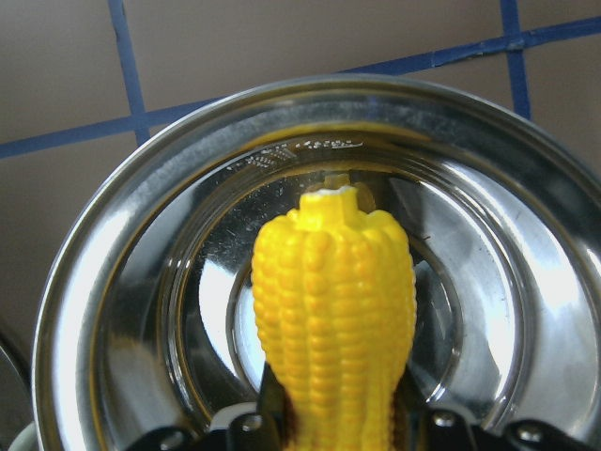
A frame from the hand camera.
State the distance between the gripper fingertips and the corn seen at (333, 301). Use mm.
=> 52
